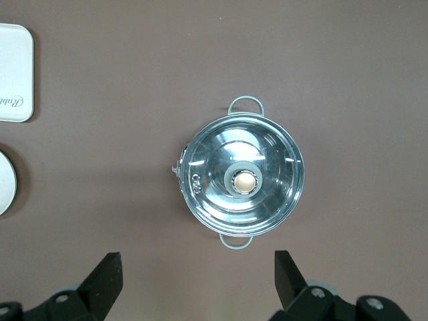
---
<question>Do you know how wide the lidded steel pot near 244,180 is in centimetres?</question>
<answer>24.7 cm</answer>
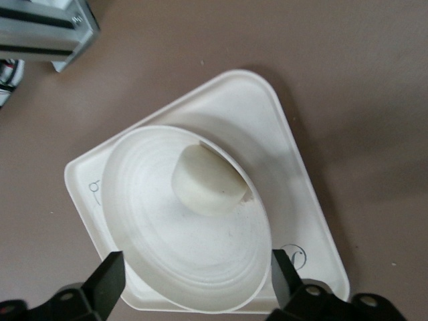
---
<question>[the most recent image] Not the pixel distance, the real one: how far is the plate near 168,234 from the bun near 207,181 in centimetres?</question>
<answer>approx 11.9 cm</answer>
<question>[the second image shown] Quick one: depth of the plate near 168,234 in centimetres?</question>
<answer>Somewhere near 29.8 cm.</answer>
